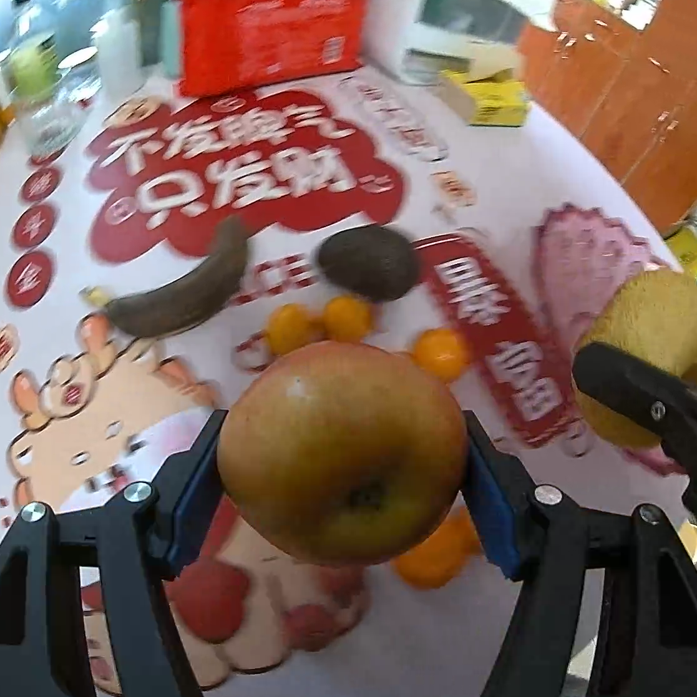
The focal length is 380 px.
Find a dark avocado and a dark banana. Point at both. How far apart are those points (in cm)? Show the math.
Dark avocado: pixel (369, 265), depth ≈ 26.7 cm
Dark banana: pixel (191, 290), depth ≈ 24.5 cm
Offset across the image ≈ 12.2 cm
Depth offset = 26.7 - 24.5 = 2.2 cm
Distance = √(offset across the image² + depth offset²) = √(12.2² + 2.2²) = 12.4 cm
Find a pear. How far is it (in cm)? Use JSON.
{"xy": [653, 346], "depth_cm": 9.4}
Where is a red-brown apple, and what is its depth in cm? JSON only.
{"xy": [341, 452], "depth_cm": 7.3}
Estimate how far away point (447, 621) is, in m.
0.19
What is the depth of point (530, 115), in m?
0.57
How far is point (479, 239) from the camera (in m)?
0.36
